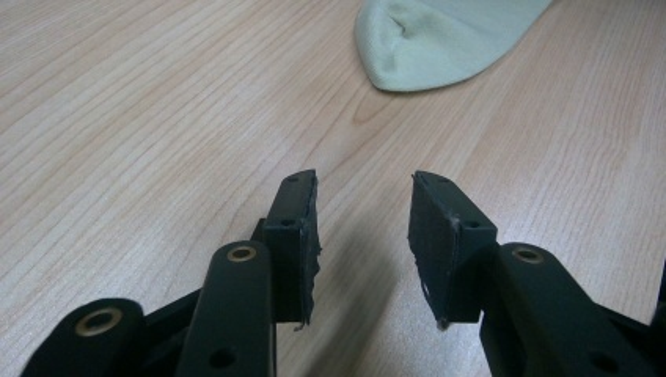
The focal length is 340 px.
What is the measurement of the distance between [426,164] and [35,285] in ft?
0.460

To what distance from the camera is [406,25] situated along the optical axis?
0.534ft

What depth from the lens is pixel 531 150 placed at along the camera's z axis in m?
0.144

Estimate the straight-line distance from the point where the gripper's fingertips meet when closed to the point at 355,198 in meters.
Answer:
0.015

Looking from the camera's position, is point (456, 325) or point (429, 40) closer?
point (456, 325)

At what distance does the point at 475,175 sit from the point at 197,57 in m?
0.133

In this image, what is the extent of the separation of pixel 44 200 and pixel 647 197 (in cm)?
23.0

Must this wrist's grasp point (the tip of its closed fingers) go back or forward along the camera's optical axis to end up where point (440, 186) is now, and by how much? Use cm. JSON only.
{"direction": "back", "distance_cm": 2.4}

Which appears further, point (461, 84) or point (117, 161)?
point (461, 84)

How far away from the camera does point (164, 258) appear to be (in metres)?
0.113

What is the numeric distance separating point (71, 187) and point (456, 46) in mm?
176

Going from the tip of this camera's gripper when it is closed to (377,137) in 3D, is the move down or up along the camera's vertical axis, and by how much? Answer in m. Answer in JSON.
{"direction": "up", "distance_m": 0.029}

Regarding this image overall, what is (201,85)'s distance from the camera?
0.487 feet

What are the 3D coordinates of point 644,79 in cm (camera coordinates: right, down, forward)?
(15.7, -5.5, 17.0)

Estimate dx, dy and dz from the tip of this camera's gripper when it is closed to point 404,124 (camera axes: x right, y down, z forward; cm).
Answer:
(2.1, -3.5, 3.2)

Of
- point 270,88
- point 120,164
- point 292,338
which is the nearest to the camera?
point 292,338

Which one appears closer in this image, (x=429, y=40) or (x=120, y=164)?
(x=120, y=164)

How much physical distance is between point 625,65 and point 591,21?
0.035 meters

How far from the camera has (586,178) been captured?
0.139m

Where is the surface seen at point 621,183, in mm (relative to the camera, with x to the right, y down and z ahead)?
(119, -2, 139)

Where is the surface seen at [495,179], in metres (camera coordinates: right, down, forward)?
(0.065, -0.004, 0.136)

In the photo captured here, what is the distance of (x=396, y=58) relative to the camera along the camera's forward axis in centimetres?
16.0

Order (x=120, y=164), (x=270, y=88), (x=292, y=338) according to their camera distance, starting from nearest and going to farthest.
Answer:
(x=292, y=338) → (x=120, y=164) → (x=270, y=88)

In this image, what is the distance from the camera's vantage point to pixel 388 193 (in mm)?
130

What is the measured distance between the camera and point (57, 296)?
0.344 feet

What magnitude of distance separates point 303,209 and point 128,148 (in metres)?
0.092

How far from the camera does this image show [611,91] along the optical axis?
16.4 centimetres
